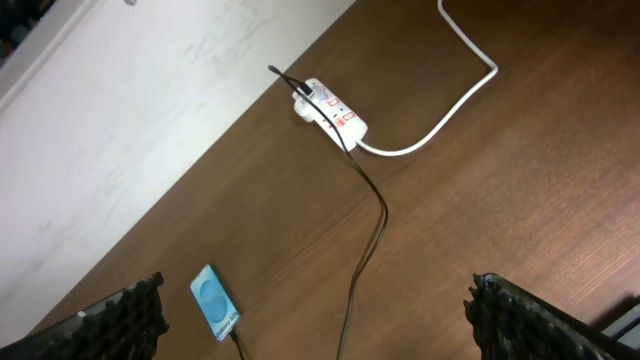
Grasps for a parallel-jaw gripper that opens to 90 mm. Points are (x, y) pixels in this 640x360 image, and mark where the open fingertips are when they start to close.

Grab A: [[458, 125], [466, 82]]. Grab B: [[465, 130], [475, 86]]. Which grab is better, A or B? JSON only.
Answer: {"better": "A", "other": "slips"}

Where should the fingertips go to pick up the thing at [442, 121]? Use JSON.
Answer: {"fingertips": [[459, 87], [469, 116]]}

